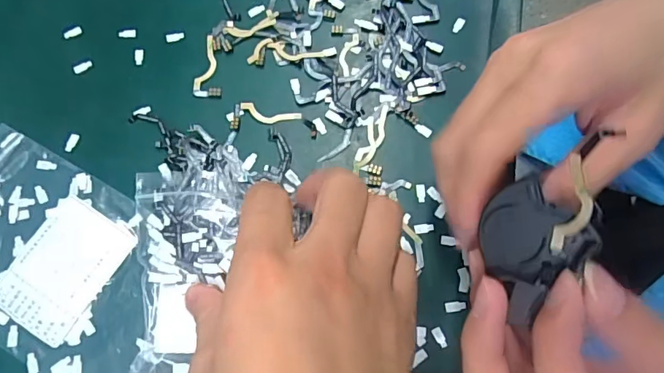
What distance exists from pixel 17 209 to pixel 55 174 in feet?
0.091

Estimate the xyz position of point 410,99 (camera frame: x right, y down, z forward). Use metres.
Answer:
(0.048, -0.053, 0.296)

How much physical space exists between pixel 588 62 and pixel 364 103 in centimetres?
13.7

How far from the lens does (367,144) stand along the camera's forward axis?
29.1cm

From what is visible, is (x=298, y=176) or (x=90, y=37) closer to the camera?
(x=298, y=176)

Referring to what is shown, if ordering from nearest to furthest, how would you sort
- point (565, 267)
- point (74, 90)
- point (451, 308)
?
point (565, 267), point (451, 308), point (74, 90)

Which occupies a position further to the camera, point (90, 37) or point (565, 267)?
point (90, 37)

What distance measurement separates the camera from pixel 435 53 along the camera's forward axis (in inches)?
11.96

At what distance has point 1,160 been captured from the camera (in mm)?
290

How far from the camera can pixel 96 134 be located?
0.984 feet

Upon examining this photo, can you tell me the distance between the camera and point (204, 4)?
1.062 ft

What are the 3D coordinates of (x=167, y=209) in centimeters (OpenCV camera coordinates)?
(-8.9, 1.3, 26.7)

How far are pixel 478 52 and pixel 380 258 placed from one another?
0.164 meters

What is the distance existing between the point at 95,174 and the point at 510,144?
0.768 ft

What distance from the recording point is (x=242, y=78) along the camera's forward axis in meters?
0.304

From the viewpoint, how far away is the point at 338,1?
0.316 meters

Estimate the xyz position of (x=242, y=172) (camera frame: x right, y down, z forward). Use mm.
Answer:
(-52, -8, 287)

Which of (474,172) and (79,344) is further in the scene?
(79,344)

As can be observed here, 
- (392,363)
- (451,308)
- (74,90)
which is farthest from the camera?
(74,90)

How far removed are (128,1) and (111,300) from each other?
19.4 centimetres

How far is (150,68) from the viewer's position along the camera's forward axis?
0.312m

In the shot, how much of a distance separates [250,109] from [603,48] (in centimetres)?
19.1

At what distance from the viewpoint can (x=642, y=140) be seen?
0.640ft
